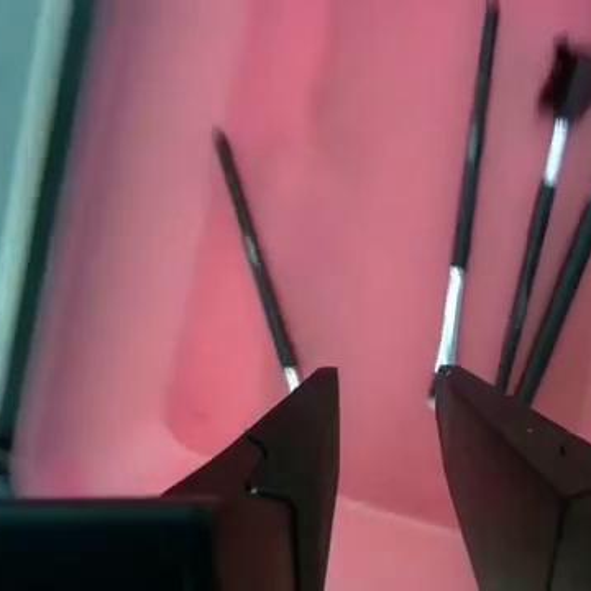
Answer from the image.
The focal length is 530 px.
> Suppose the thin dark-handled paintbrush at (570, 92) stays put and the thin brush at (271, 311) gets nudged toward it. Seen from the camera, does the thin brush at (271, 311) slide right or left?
right
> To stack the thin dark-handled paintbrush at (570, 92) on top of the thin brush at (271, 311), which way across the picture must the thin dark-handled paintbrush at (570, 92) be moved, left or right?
left
